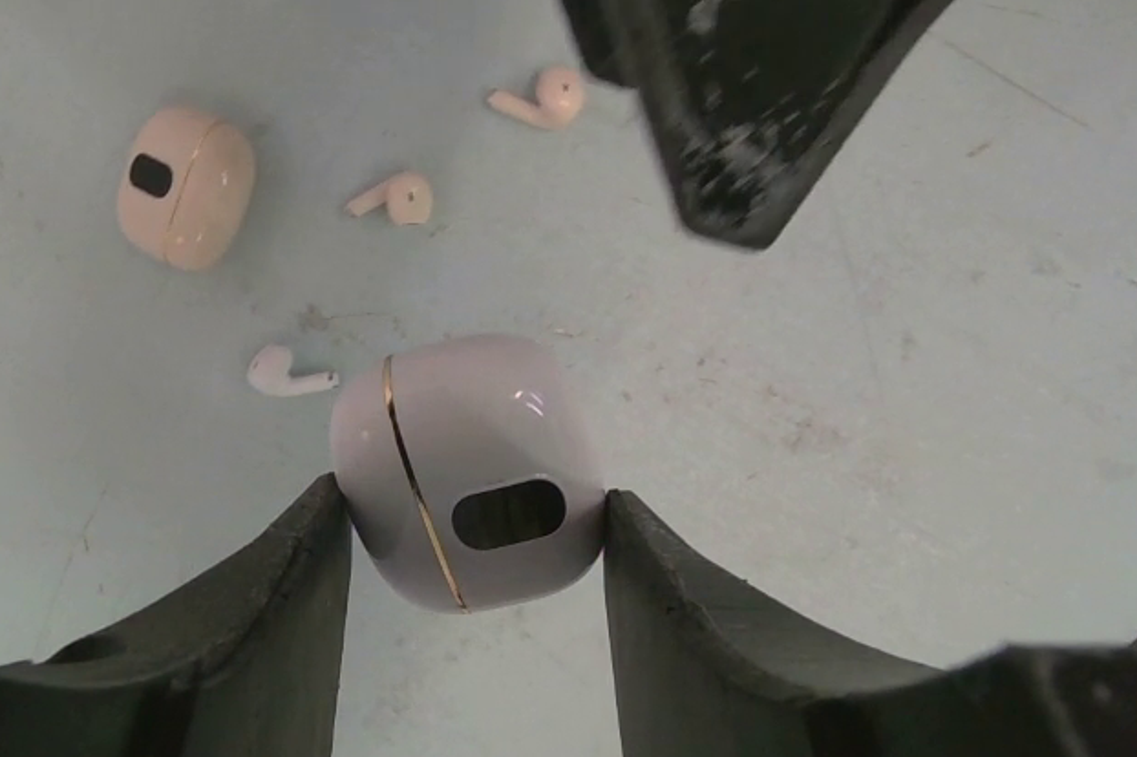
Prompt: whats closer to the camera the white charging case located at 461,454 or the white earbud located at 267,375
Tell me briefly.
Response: The white charging case.

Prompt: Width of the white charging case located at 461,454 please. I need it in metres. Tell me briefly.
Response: About 0.041 m, judging by the image.

